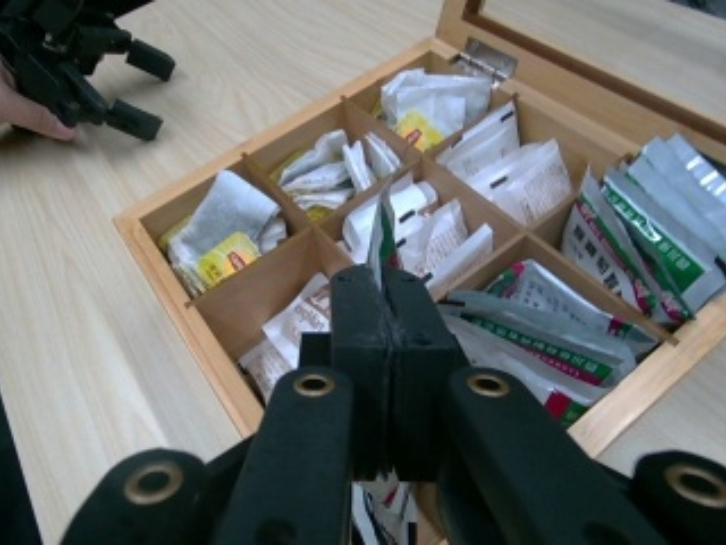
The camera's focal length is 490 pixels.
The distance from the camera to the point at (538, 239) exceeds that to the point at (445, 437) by 14.6cm.
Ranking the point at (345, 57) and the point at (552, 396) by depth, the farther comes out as the point at (345, 57).
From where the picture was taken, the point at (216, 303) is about 23.0cm away.
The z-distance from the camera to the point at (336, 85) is 42.4cm.
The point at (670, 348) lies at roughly 19.0cm from the camera.
